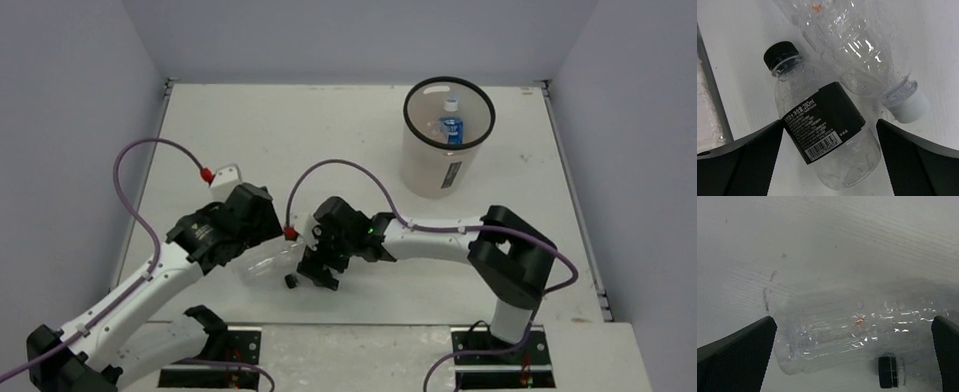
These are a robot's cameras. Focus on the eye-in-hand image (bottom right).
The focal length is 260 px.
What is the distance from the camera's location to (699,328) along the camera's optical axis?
0.281m

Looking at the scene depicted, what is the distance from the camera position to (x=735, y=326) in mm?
280

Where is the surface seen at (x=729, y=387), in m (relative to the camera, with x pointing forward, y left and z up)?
(0.114, 0.040, -0.039)

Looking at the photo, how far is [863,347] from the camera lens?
0.282 meters

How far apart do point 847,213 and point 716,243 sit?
12.9cm

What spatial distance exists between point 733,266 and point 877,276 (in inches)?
5.62

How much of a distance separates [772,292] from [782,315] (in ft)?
0.083

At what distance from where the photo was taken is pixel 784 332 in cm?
28.0

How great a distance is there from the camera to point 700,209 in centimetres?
26.2

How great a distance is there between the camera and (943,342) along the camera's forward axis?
11.8 cm

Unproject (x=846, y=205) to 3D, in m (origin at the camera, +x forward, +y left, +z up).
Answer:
(0.259, -0.019, 0.088)

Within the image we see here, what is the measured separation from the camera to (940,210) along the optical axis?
25.8cm

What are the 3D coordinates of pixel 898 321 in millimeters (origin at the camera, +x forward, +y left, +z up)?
(277, -76, -30)

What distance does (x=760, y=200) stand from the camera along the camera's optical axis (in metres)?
0.260

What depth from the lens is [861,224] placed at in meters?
0.262

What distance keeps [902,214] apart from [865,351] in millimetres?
149

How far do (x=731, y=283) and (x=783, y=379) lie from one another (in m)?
0.113

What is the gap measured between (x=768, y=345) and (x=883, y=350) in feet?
0.523
